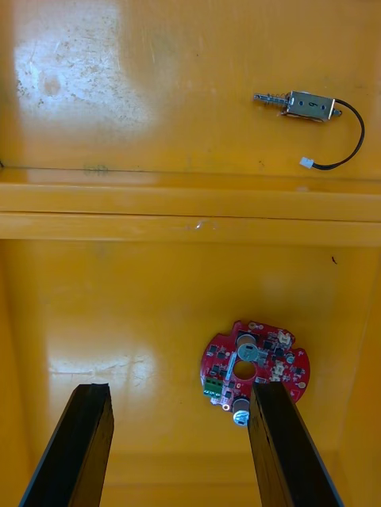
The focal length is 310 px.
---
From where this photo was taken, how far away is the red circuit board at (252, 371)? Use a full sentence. Seen from the camera, the red circuit board at (252, 371) lies at a depth of 26.8 cm.
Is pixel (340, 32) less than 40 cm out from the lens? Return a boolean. True
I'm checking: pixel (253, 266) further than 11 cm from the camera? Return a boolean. True
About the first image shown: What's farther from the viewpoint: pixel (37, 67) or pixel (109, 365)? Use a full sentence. As for pixel (37, 67) and pixel (109, 365), the farther away is pixel (109, 365).
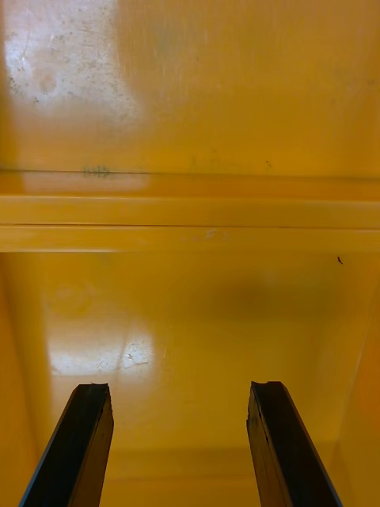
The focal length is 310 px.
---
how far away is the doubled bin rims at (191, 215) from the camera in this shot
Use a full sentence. In this image, the depth of the doubled bin rims at (191, 215) is roughly 16.1 cm.
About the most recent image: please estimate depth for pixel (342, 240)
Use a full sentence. Pixel (342, 240) has a depth from the camera of 16.9 cm.
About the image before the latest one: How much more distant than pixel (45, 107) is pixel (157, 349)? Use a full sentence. From the viewpoint, pixel (157, 349) is farther than pixel (45, 107) by approximately 5.5 cm.
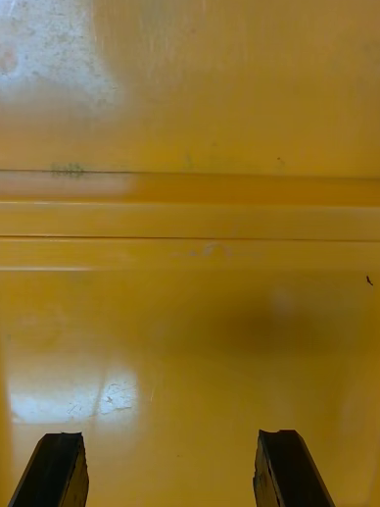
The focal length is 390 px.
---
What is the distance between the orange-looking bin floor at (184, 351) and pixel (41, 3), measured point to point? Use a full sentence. The straight-line distance between the orange-looking bin floor at (184, 351) and pixel (41, 3) is 21.1 cm.
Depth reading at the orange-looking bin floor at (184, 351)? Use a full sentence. The range from the camera to the orange-looking bin floor at (184, 351) is 25.4 cm.
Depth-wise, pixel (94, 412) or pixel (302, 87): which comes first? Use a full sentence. Looking at pixel (94, 412) and pixel (302, 87), the camera sits closer to pixel (302, 87).
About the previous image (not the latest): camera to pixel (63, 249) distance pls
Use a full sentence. In camera coordinates, pixel (63, 249) has a depth of 16.3 cm.
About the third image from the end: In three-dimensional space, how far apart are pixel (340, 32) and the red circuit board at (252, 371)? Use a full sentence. The red circuit board at (252, 371) lies at a distance from pixel (340, 32) of about 26.2 cm.
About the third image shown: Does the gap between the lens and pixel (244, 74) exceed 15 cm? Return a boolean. True
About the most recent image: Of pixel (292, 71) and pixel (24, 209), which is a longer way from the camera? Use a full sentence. From the camera's viewpoint, the farther of pixel (292, 71) and pixel (24, 209) is pixel (292, 71).
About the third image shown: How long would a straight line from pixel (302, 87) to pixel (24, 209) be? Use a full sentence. Pixel (24, 209) lies at a distance from pixel (302, 87) of about 15.7 cm.
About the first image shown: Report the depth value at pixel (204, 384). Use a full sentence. From the lens, pixel (204, 384) is about 26.5 cm away.
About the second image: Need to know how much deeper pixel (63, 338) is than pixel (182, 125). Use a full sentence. The distance from the camera to pixel (63, 338) minus the distance to pixel (182, 125) comes out to 4.9 cm.
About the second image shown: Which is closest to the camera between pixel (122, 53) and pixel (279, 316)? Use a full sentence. Of pixel (122, 53) and pixel (279, 316), the lower depth value goes to pixel (122, 53).
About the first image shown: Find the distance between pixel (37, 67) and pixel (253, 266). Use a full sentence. The segment joining pixel (37, 67) and pixel (253, 266) has a length of 20.9 cm.
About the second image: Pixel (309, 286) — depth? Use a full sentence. Looking through the camera, pixel (309, 286) is about 25.3 cm away.
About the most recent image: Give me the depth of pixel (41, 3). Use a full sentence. Along the camera's viewing axis, pixel (41, 3) is 18.7 cm out.
